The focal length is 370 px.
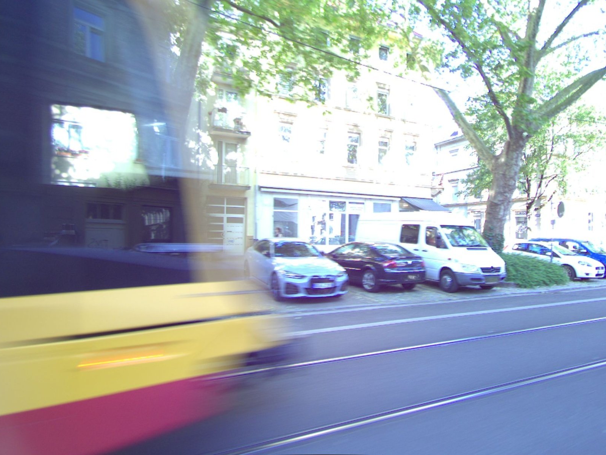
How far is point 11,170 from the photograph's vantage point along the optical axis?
1.66 m

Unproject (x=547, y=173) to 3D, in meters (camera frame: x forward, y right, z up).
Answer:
(28.49, 19.44, 4.13)

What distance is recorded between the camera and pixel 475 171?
3288cm

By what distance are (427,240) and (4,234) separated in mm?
12077

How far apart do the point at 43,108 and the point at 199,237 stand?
2.90 ft

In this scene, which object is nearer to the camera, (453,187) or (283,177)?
(283,177)

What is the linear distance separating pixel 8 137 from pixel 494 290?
40.0 feet

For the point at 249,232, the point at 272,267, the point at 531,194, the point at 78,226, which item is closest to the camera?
the point at 78,226

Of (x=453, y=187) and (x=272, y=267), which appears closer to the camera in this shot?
(x=272, y=267)

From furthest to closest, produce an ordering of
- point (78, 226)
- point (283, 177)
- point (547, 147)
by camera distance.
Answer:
point (547, 147) > point (283, 177) > point (78, 226)

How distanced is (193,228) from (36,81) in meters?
0.93

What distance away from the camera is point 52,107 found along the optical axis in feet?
5.84

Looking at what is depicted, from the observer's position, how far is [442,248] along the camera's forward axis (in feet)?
37.3

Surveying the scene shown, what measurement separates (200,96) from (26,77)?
2.60 ft

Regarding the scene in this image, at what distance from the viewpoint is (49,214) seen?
1.75m

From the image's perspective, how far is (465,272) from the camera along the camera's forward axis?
419 inches

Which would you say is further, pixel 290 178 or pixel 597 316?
pixel 597 316

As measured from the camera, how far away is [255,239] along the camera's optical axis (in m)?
2.30

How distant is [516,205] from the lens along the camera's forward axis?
114ft

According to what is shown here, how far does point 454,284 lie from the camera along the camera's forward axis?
11003mm

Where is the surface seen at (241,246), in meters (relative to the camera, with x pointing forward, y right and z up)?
(2.25, -0.36, -0.11)

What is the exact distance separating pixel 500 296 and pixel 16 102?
10.8m

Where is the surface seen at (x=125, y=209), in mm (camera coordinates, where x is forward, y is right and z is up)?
(1919, -882, 86)
